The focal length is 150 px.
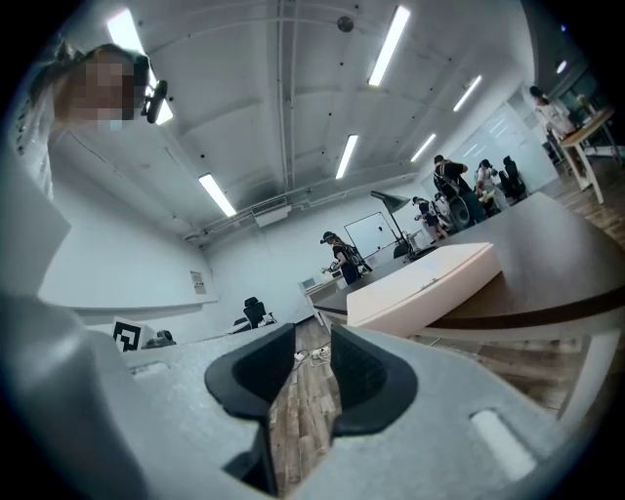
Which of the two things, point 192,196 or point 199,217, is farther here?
point 199,217

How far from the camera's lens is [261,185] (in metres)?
3.43

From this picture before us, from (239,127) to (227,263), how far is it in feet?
11.08

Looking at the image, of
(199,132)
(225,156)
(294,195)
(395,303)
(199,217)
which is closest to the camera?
(395,303)

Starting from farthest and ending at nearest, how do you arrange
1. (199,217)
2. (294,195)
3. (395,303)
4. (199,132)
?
(294,195)
(199,217)
(199,132)
(395,303)

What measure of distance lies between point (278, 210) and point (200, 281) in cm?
271.4

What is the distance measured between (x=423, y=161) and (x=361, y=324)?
6.74 m

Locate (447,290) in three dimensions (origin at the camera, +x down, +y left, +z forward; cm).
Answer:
(7.0, -24.0, 20.4)

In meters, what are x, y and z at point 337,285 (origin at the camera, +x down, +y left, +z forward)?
(0.935, -0.666, 3.930)

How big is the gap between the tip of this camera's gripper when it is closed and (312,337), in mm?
2775

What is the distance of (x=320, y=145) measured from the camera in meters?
3.19

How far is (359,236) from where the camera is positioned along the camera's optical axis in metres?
3.44

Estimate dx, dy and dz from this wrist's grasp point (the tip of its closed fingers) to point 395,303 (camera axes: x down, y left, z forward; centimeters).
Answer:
(4.0, -15.5, 13.1)

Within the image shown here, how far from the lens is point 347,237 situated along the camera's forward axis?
4343mm

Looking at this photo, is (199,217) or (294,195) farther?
(294,195)

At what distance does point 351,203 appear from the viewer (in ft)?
15.28

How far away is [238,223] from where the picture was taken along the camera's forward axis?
4.12 meters

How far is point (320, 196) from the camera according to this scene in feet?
14.31

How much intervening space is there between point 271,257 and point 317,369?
3135 mm

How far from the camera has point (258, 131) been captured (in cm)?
211.4

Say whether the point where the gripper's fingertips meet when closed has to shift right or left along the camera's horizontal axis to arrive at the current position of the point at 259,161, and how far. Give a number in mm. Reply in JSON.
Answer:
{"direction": "left", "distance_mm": 1139}

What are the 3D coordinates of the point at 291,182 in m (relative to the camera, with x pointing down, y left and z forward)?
(-1.875, 0.580, 3.739)

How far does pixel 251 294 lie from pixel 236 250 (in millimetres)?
1335

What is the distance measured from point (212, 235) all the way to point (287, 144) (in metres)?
3.20

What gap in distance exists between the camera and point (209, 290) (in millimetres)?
3334

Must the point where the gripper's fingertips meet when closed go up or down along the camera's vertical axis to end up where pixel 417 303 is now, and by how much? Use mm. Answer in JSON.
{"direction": "down", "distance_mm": 37}

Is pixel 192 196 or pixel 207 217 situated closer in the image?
pixel 192 196
